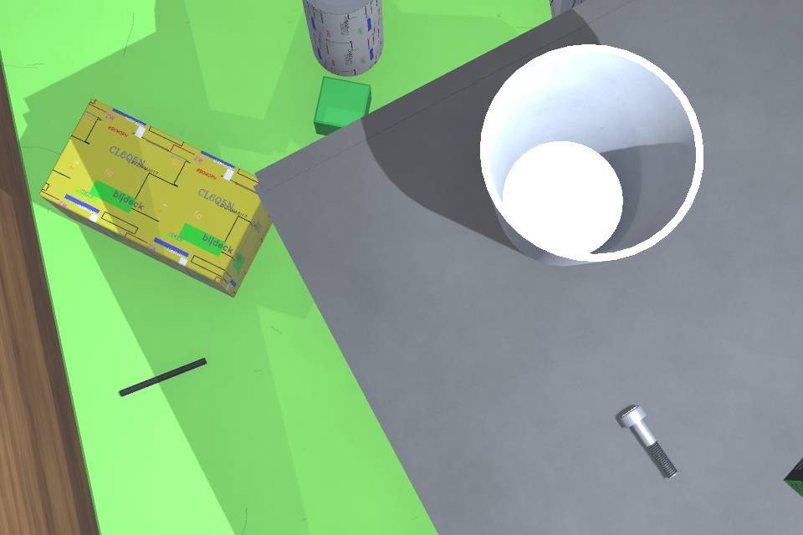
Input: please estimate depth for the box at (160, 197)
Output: 81.0 centimeters
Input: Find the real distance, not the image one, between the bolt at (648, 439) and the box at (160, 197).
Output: 39.3 centimeters
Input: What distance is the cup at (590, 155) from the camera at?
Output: 58.6 centimeters
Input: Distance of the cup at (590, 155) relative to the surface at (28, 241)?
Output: 52.6 centimeters
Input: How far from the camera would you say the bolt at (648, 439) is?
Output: 55.9 centimeters
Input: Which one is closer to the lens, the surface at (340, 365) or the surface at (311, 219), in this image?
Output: The surface at (311, 219)
